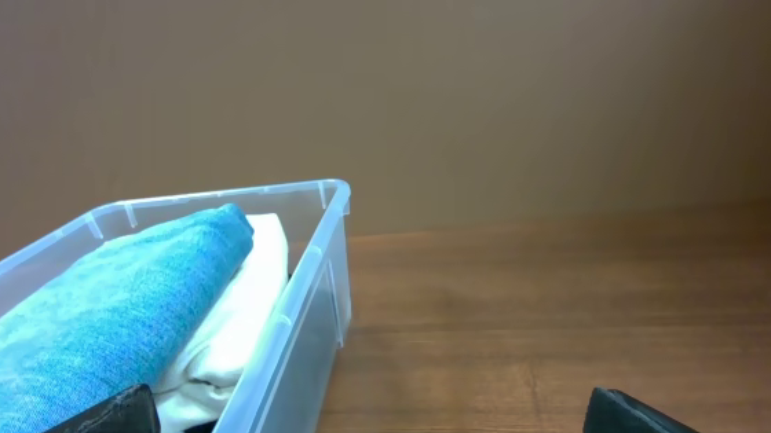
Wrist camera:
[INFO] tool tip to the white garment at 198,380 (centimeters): 18.3
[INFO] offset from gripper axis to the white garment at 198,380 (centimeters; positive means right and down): -10.1, 9.7
